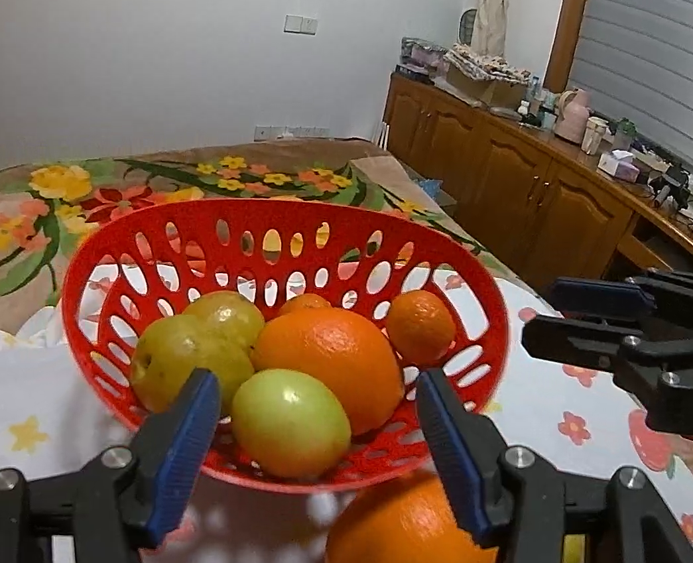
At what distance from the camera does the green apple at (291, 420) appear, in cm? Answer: 16.5 centimeters.
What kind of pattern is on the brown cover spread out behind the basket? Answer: It has a pattern of yellow, red and orange flowers with green leaves.
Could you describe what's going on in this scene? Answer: A red basket with holes in its sides holds green and orange fruit, and another large orange fruit sits in front of it. Dark gripper fingers reach in from the bottom of the view, and another dark gripper is at the right. Behind are a flowered cover, a pale wall and a row of wooden cupboards with assorted items on top.
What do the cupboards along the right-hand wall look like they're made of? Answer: They look like they're made of brown wood.
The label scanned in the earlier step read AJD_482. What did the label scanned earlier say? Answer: The label scanned earlier read AJD_482.
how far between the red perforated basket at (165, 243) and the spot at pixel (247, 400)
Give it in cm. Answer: 15.0 centimeters.
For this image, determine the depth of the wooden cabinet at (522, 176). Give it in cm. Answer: 148.9 centimeters.
